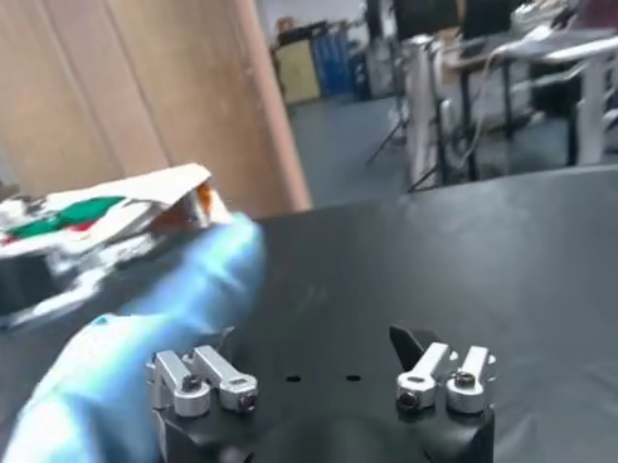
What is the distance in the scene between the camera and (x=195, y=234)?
743 mm

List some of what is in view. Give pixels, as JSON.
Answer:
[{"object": "shirt", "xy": [147, 326]}]

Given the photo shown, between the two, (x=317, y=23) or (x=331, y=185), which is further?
(x=317, y=23)

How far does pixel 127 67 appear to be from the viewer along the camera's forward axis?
1779 millimetres

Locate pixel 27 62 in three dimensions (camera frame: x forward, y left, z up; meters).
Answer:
(2.000, 1.403, 0.842)

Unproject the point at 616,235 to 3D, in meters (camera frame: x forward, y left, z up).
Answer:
(0.432, -0.315, -0.005)

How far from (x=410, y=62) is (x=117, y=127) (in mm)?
1714

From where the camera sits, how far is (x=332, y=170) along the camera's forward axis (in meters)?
3.733

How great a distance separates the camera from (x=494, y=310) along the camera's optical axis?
380 millimetres

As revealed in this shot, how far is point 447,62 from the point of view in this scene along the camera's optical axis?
2214 mm

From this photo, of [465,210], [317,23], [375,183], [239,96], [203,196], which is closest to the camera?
[465,210]

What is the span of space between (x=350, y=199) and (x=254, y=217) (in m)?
1.018

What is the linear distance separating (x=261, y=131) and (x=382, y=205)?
154.0cm

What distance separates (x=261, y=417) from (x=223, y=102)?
197.6 centimetres

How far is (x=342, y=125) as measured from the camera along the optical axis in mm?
5167

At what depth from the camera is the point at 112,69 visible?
185.0 cm

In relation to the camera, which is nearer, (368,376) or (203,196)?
(368,376)

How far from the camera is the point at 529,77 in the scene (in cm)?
364.6
